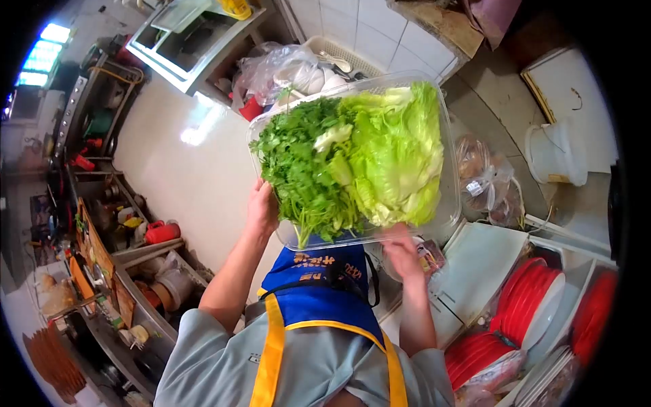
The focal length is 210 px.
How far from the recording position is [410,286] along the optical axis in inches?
15.41

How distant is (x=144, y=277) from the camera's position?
1124 mm

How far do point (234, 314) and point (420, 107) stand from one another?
1.615 feet

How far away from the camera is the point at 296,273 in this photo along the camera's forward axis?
49.7cm

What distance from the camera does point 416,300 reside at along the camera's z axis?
37.5 cm

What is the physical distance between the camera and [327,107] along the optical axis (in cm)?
31.6

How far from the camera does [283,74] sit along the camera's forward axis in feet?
2.215

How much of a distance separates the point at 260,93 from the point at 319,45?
327 millimetres

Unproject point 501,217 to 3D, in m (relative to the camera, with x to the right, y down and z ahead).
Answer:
(0.819, 0.016, 0.583)

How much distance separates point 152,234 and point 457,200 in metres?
1.679

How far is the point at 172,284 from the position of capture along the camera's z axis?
1.128m

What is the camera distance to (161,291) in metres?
1.069

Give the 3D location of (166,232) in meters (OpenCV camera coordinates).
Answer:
(-1.053, 0.142, 1.306)

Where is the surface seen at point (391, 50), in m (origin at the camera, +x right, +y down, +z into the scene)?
(0.275, -0.530, 0.481)

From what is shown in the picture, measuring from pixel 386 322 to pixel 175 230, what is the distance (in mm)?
1605

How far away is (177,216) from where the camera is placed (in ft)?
5.335
